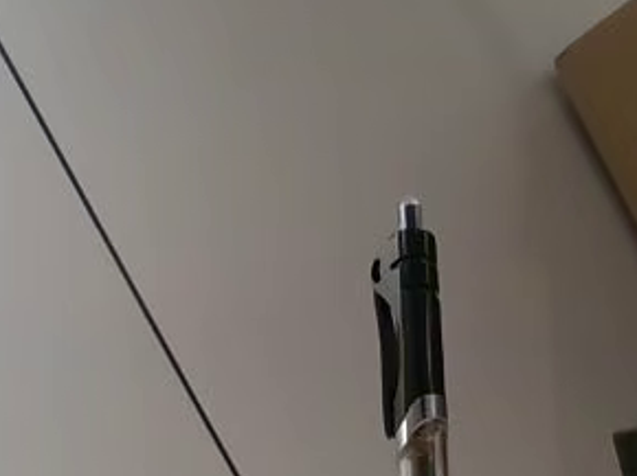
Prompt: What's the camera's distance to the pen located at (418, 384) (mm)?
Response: ~175 mm

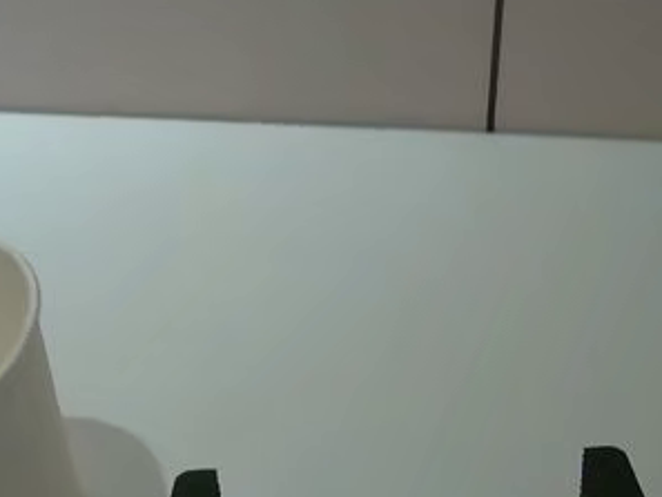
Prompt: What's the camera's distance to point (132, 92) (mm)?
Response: ~522 mm

